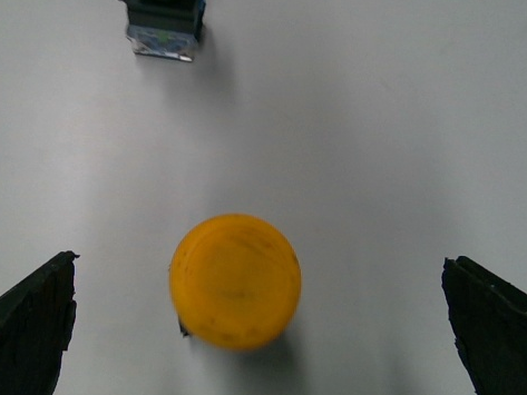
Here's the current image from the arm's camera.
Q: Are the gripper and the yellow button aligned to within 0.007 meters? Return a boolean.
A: False
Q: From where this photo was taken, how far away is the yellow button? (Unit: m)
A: 0.120 meters
